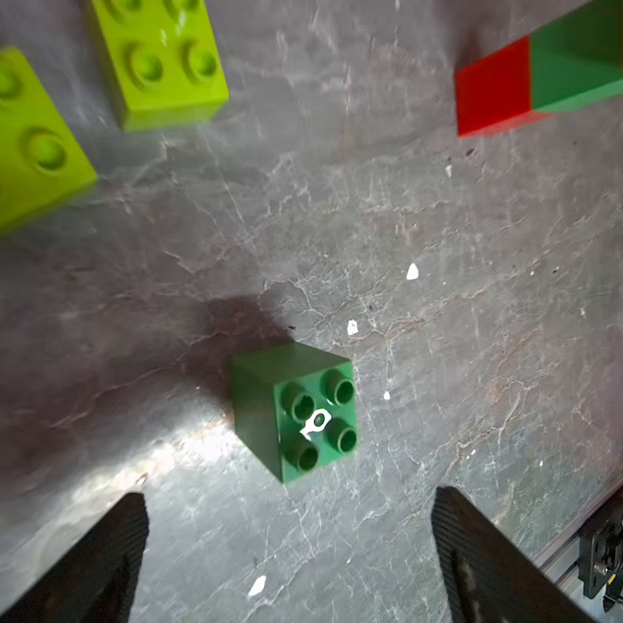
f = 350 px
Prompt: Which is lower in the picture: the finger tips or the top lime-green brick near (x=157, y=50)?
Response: The finger tips.

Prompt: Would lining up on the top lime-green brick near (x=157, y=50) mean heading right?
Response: No.

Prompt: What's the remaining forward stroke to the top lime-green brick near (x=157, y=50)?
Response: Approximately 57 millimeters.

